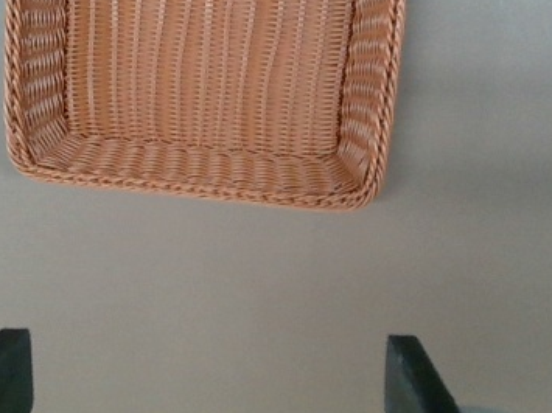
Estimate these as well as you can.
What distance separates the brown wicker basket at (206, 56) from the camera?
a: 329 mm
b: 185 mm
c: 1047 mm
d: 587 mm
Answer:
d
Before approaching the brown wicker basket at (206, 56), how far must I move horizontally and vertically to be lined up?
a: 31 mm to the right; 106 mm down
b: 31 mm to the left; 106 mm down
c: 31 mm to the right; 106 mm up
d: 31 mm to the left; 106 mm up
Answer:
d
